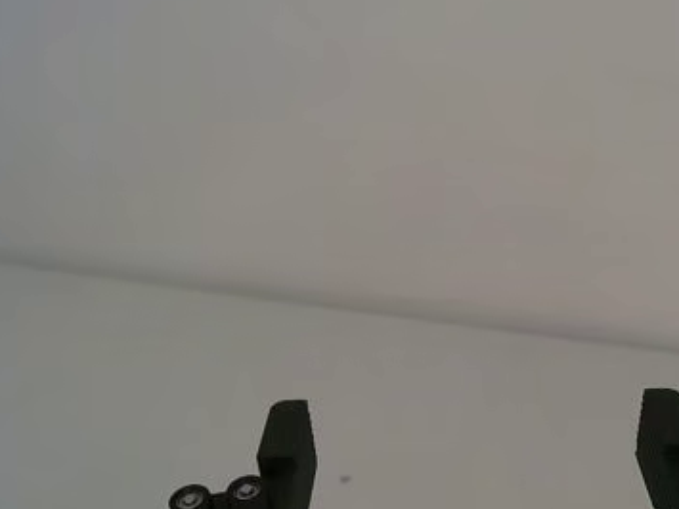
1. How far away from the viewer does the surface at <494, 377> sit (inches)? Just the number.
16.1
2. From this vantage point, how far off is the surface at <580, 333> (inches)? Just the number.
17.3
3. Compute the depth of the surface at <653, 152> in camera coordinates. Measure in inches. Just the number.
14.8
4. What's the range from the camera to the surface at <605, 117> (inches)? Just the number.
14.8
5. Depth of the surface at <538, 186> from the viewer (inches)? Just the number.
15.9
